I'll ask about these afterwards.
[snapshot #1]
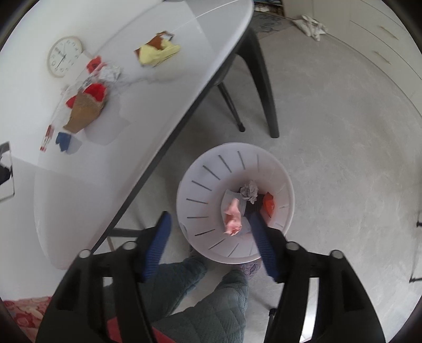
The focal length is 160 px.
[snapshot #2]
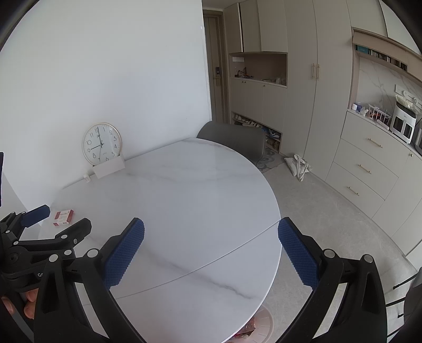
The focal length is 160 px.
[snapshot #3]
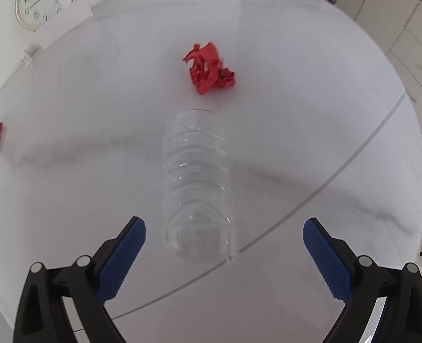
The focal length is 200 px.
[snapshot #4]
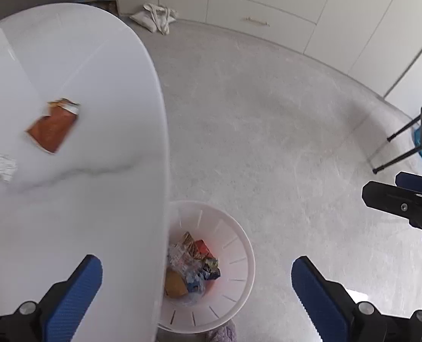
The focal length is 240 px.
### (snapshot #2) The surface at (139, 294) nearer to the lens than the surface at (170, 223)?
yes

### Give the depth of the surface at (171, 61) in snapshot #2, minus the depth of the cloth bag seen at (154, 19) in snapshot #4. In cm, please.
-77.8

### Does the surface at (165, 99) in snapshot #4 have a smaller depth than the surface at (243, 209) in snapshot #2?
no

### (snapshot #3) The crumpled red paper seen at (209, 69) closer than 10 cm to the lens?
no

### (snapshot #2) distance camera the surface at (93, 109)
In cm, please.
64.8

